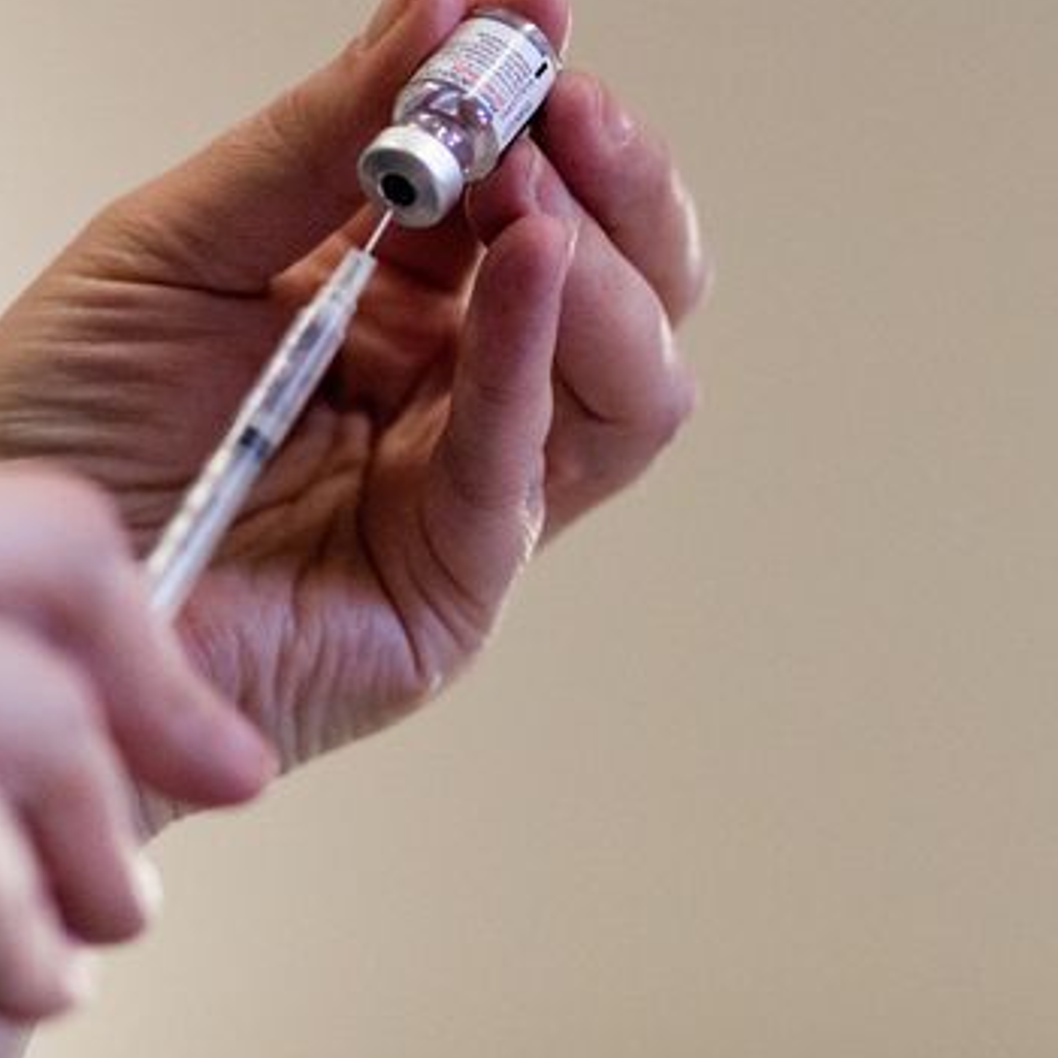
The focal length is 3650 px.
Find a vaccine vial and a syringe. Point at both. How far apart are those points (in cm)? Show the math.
Vaccine vial: at (457, 116), depth ≈ 51.8 cm
Syringe: at (258, 430), depth ≈ 49.6 cm
Difference in the image plane ≈ 5.1 cm
Depth difference = 51.8 - 49.6 = 2.2 cm
Straight-line distance = √(difference in the image plane² + depth difference²) = √(5.1² + 2.2²) = 5.6 cm
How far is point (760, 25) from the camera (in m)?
0.701
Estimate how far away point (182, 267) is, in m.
0.566
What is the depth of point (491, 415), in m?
0.549
